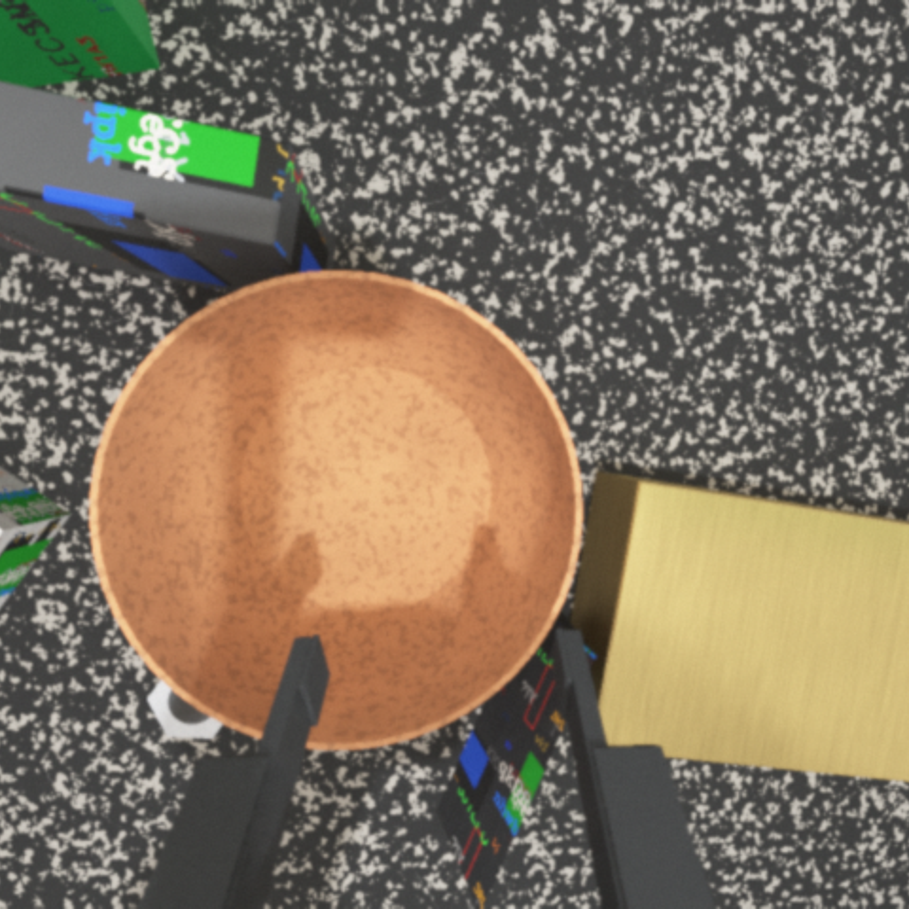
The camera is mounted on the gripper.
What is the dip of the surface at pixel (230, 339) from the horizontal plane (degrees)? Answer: 82°.
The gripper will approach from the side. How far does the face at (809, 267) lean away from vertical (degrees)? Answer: 90°.
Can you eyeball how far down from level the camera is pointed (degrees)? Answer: 85°.
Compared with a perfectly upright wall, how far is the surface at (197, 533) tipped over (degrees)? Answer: 27°.
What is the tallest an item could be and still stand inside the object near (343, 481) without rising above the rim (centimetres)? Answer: 6.6cm.
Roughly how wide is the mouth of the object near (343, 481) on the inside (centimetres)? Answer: 15.6cm.
